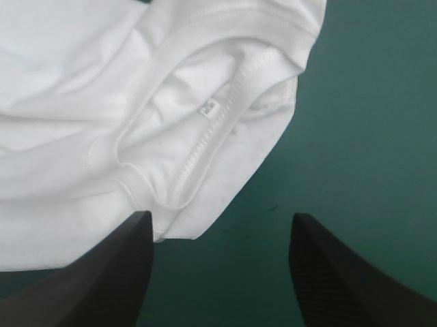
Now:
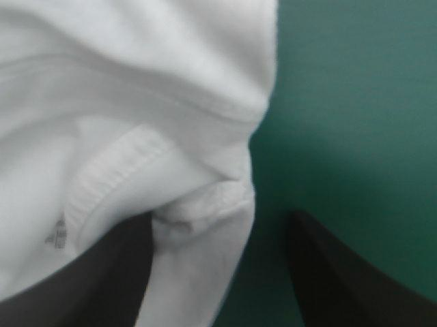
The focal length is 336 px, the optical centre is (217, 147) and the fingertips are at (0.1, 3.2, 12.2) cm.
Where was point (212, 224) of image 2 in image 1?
[279, 107]
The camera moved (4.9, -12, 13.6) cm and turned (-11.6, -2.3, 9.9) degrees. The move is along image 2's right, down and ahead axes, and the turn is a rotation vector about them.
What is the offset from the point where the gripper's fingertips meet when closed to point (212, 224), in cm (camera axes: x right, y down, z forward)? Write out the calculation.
Same point in image 1: (279, 107)
Lens distortion: small
Corrected for the turn = (279, 107) rotated by (11.6, 2.3, -9.9) degrees = (282, 23)
Disparity in y = 23 - 224 = -201 px
Pixels from centre = 23 - 147 = -124 px
Depth = (focal length × move down - pixels from centre × move ahead) / disparity = (336 × (-12) - (-124) × 13.6) / (-201) = (-4032 - (-1686.4)) / (-201) = -2345.6 / (-201) = 11.7 cm
Right of the camera = (x - centre x) × depth / focal length = (212 - 217) × 11.7 / 336 = -0.2 cm
Down from the camera = (y - centre y) × depth / focal length = (224 - 147) × 11.7 / 336 = 2.7 cm
From the fingertips = (right, down, depth) - fingertips = (-0.2, 2.7, 11.7) - (0.1, 3.2, 12.2) = (-0.3, -0.5, -0.5) cm
Between the fingers? yes
